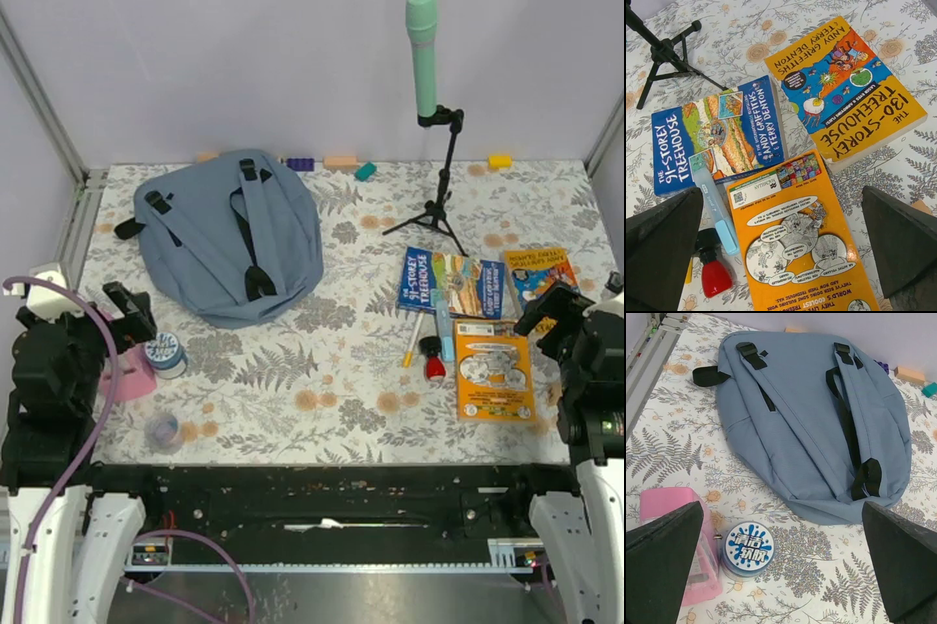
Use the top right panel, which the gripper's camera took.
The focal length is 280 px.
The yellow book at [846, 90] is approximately 0.128 m in width.
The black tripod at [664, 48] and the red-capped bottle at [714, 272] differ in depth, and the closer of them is the red-capped bottle.
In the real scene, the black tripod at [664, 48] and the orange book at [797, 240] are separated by 0.334 m, point to point.
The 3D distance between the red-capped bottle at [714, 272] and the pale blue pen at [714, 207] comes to 0.077 m.
